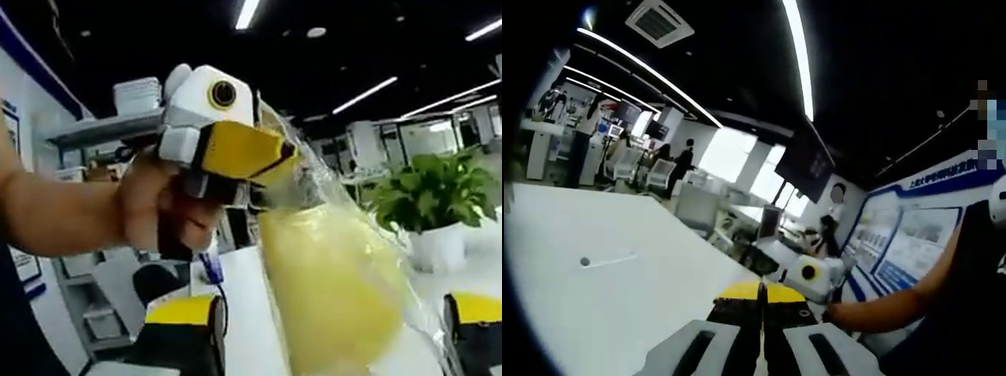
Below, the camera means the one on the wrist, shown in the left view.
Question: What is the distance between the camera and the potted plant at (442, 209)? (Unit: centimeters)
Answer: The depth is 63.2 cm.

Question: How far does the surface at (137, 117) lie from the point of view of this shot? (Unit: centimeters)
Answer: Roughly 232.1 cm from the viewpoint.

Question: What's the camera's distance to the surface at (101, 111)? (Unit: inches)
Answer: Approximately 161.4 in.

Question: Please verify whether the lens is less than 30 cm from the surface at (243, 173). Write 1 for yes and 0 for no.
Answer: 1

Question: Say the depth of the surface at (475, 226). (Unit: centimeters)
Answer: It's 58.9 cm away.

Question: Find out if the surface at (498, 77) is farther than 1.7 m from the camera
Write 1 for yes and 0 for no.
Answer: 1

